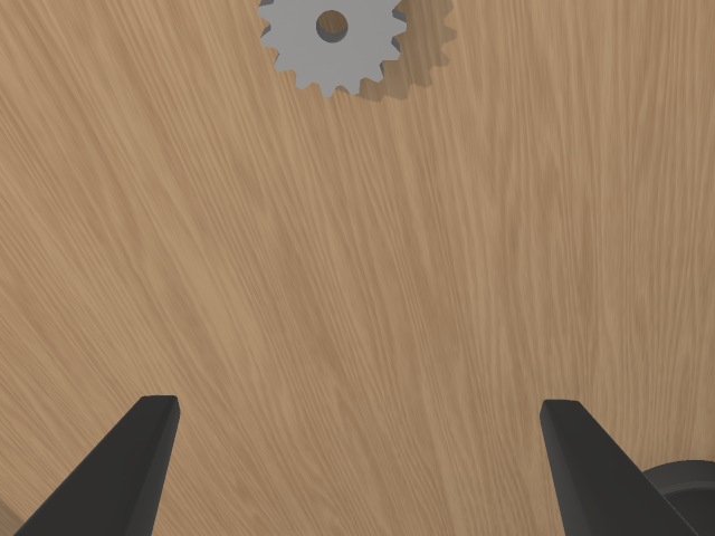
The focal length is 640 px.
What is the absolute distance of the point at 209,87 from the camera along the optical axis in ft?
0.957

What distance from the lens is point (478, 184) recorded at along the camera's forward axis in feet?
1.047

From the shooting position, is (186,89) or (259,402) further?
(259,402)

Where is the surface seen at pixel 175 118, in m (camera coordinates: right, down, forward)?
(-0.085, -0.070, 0.302)

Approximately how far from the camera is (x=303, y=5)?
0.842 feet

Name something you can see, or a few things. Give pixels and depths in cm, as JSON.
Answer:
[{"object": "gear", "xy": [329, 49], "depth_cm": 26.8}]

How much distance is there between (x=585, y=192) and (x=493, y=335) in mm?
105

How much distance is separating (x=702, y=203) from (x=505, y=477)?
9.69 inches

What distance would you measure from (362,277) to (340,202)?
50 mm

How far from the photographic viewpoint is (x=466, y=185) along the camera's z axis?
12.59 inches

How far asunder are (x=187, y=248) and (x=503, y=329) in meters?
0.188

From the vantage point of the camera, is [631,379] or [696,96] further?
[631,379]

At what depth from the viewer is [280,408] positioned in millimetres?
429

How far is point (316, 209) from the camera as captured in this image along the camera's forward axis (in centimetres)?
33.1

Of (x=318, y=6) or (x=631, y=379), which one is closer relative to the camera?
(x=318, y=6)

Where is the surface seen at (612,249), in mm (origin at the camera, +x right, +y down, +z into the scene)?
(136, -10, 341)

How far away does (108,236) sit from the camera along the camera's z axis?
0.345 metres

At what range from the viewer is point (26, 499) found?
0.505 metres
